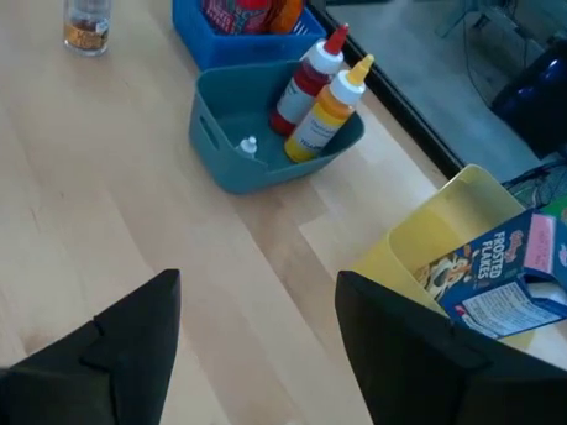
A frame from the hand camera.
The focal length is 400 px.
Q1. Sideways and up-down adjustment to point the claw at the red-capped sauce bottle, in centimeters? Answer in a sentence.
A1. Translate 7.3 cm right and 6.1 cm up.

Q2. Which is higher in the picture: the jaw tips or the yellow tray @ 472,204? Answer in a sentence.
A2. In the picture, the yellow tray @ 472,204 appears higher than the jaw tips.

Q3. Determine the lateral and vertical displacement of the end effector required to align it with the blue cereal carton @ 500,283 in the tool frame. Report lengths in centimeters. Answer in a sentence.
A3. The sideways and vertical offset from the gripper's axis to the blue cereal carton @ 500,283 is 16.4 cm right and 7.1 cm down.

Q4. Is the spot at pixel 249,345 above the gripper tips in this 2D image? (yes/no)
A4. No.

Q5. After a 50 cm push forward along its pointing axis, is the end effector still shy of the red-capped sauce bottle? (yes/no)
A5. no

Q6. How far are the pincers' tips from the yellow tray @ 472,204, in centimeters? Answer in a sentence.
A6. The fingertips are 38.5 cm from the yellow tray.

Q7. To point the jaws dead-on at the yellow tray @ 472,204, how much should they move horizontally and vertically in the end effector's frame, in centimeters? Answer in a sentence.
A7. The in-plane displacement from the gripper axis to the yellow tray @ 472,204 amounts to 24.0 cm right and 7.2 cm down.

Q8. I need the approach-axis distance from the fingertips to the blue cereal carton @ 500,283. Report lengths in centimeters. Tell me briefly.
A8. Around 12.8 cm to go.

